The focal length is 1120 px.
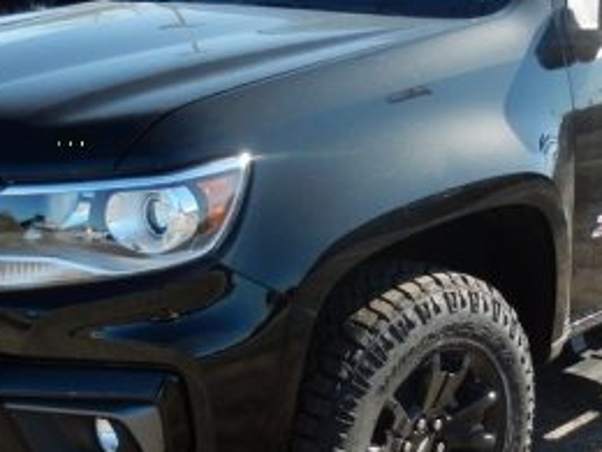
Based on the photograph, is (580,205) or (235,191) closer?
(235,191)

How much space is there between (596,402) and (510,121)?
62.6 inches

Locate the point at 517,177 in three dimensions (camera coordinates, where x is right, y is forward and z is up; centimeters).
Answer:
(54, 279, 12)

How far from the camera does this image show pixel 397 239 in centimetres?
255

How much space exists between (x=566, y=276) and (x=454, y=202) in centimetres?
58

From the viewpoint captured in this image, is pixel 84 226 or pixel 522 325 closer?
pixel 84 226

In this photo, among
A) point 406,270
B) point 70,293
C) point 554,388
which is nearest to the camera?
point 70,293

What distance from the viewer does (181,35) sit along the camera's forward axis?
2.99m

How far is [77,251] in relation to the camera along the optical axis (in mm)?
2237

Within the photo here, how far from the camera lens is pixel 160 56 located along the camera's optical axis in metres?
2.74

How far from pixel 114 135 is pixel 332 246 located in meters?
0.51

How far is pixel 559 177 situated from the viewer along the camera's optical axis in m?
2.94

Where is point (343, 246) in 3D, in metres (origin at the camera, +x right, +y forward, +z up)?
(0.09, 2.40, -0.04)

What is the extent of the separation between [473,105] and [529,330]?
74 centimetres

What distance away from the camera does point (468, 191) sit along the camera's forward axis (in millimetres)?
2671

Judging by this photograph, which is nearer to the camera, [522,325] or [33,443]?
[33,443]

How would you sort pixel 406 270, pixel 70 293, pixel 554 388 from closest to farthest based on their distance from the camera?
pixel 70 293, pixel 406 270, pixel 554 388

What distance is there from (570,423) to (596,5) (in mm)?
1500

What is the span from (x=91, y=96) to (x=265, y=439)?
82cm

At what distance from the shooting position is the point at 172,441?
223 cm

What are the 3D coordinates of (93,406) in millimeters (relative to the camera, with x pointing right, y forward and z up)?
(-405, 2210, -353)

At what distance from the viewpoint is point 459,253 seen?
3017 mm

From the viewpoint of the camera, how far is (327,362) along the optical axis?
2445 mm
